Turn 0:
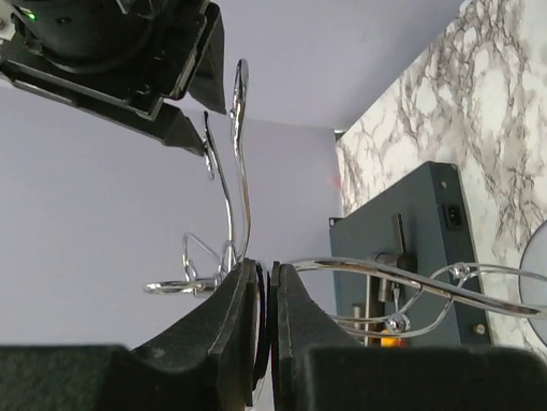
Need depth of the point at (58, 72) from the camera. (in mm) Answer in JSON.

{"estimate_mm": 216}

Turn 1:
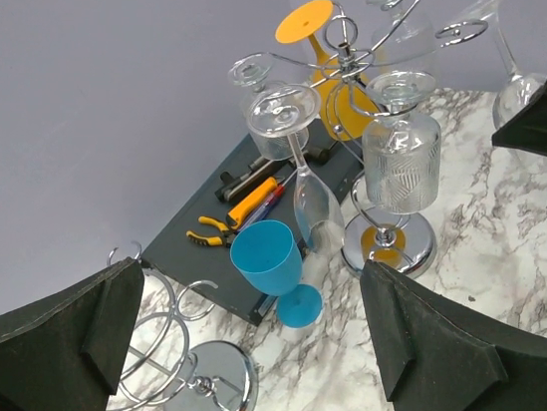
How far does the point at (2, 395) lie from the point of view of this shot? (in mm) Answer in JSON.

{"estimate_mm": 72}

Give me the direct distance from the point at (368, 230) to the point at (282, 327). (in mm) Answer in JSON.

{"estimate_mm": 208}

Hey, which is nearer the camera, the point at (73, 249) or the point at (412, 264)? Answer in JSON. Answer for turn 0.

{"estimate": "point at (412, 264)"}

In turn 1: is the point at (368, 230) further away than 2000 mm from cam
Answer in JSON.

{"estimate": false}

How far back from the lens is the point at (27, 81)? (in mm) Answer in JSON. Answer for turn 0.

{"estimate_mm": 228}

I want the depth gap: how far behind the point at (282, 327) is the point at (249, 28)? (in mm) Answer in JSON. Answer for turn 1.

{"estimate_mm": 283}

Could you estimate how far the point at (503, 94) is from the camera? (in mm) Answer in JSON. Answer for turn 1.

{"estimate_mm": 400}

